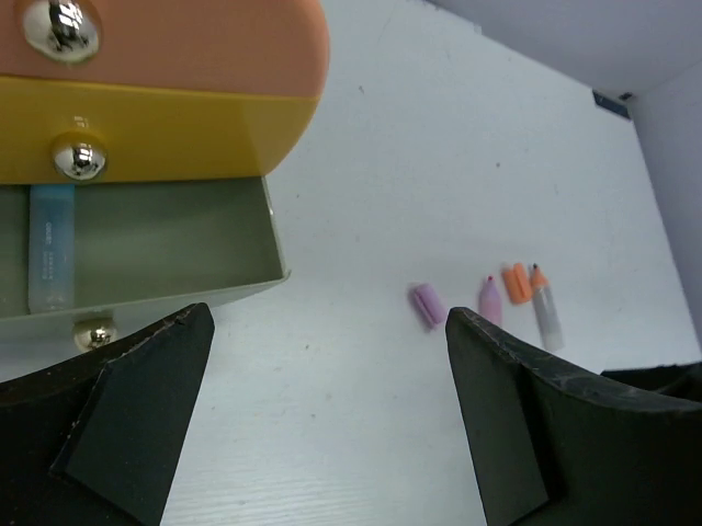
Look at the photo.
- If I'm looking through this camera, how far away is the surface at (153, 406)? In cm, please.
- Roughly 10.8 cm.
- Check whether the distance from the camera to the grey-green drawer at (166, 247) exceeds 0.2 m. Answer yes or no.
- yes
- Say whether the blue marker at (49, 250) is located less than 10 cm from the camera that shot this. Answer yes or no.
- no
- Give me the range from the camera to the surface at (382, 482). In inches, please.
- Approximately 14.1 in.
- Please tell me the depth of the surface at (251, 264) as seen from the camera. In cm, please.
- About 28.1 cm from the camera.
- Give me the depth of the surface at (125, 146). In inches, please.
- That's 8.1 in.
